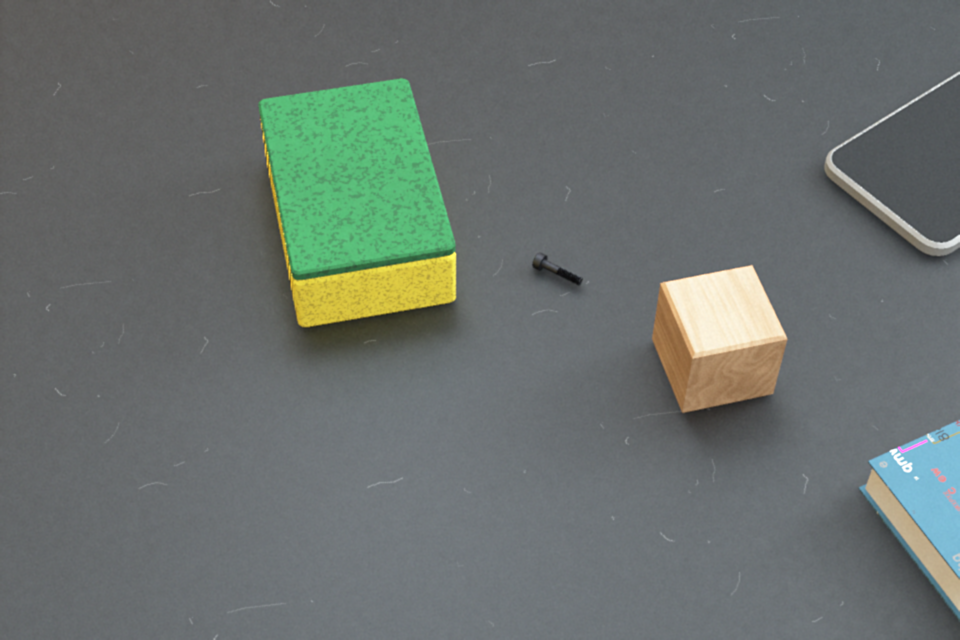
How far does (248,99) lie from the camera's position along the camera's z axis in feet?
2.475

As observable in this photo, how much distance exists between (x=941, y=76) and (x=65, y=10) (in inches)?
17.41

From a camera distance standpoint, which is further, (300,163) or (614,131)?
(614,131)

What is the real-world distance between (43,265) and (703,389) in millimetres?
294

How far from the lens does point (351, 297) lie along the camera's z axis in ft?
2.152

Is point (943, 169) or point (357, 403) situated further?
point (943, 169)

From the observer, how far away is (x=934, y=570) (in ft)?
1.933

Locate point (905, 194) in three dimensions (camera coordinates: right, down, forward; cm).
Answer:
(19.3, -5.7, 70.6)

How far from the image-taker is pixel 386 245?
64.6cm

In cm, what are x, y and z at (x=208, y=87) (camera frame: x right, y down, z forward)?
(-13.3, -11.4, 76.0)

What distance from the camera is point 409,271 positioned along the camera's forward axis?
2.137 feet

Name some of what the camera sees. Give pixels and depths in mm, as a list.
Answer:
- cube [718, 338]: 614 mm
- sponge [357, 202]: 661 mm

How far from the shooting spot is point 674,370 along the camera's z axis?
2.092 feet

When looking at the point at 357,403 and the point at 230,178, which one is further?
the point at 230,178

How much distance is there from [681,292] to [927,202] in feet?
0.487

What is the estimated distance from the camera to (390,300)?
66.3 centimetres

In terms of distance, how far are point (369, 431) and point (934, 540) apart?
0.224m

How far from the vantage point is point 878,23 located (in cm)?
79.2
